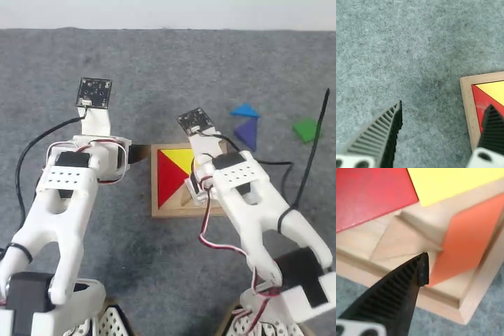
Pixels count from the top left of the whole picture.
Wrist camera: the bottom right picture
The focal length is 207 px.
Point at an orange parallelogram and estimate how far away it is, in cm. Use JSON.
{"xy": [472, 231], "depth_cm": 13.3}
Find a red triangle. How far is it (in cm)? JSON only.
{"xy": [370, 185], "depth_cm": 12.4}
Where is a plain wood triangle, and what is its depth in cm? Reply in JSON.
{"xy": [401, 242], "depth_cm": 13.2}
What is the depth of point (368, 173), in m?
0.12
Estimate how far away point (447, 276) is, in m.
0.14
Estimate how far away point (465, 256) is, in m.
0.14
